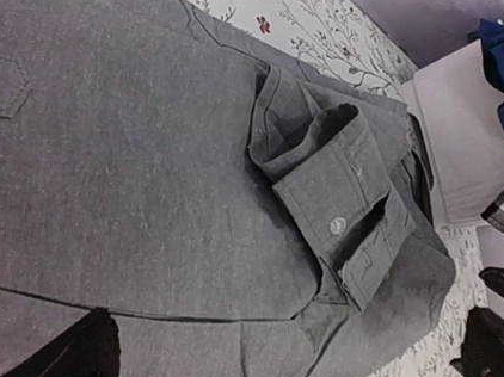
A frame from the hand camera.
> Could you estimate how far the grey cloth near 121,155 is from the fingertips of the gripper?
Approx. 4.4 inches
